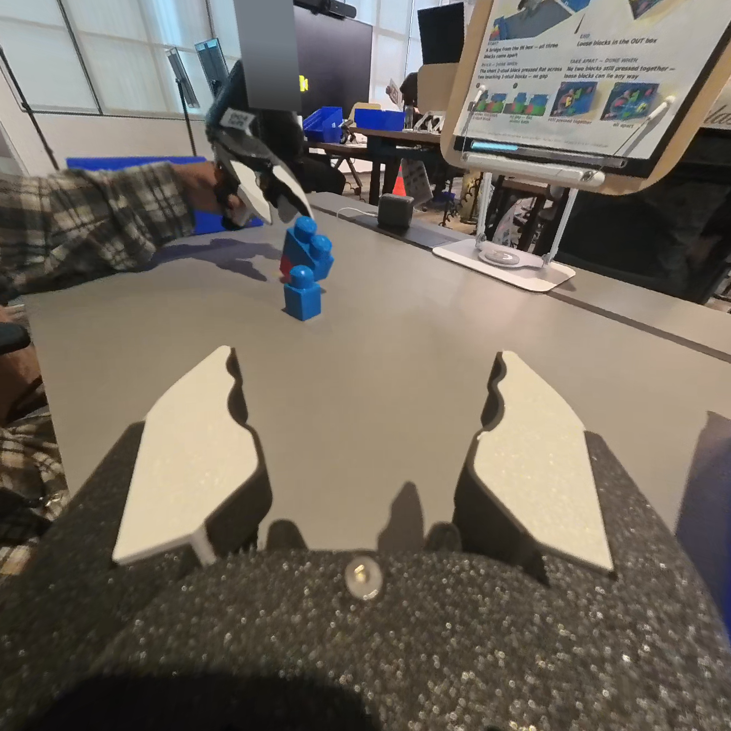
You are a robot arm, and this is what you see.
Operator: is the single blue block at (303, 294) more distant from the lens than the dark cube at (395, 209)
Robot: Nope
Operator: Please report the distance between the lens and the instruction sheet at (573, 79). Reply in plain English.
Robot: Looks like 0.395 meters.
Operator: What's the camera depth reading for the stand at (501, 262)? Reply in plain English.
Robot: 0.550 meters.
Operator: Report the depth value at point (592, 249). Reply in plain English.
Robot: I'd estimate 1.042 meters.
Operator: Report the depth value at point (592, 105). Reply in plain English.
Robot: Close to 0.388 meters.
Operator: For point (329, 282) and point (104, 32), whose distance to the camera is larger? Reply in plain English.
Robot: Point (104, 32) is further away.
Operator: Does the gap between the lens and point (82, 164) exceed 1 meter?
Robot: Nope
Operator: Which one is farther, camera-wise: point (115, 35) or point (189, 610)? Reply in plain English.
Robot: My answer is point (115, 35).
